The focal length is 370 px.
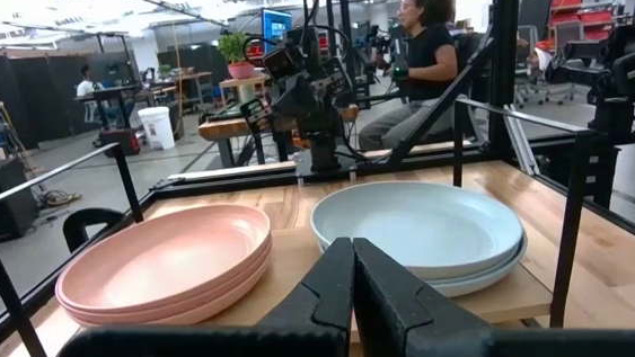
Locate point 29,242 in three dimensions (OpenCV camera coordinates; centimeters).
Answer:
(-229.0, 51.3, 289.0)

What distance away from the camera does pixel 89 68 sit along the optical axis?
4304 mm

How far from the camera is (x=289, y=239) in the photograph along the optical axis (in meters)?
0.441

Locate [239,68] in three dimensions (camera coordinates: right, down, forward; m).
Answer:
(-0.460, -0.654, 2.194)

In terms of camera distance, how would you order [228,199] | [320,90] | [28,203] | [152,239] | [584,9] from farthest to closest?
1. [584,9]
2. [28,203]
3. [228,199]
4. [320,90]
5. [152,239]

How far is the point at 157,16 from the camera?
4.249 metres

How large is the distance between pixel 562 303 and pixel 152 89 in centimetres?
488.4

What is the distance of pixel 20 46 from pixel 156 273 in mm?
5115

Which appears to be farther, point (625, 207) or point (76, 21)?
point (76, 21)

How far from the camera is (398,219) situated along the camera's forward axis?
1.327ft

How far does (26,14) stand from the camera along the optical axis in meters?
3.940

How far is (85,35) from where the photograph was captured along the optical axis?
4.194m

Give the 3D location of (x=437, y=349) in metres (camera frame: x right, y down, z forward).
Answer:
(0.016, 0.023, 0.048)

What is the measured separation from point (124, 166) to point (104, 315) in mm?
225

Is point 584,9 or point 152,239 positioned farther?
point 584,9

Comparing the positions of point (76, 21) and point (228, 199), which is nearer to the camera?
point (228, 199)

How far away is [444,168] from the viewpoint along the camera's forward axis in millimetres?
749

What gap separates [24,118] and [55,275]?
4878mm

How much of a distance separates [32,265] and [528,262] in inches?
122.12

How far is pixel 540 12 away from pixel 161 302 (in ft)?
13.820

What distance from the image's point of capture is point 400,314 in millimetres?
62

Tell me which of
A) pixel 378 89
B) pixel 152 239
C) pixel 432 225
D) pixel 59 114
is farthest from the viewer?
pixel 59 114

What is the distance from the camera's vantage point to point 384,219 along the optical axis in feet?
1.344
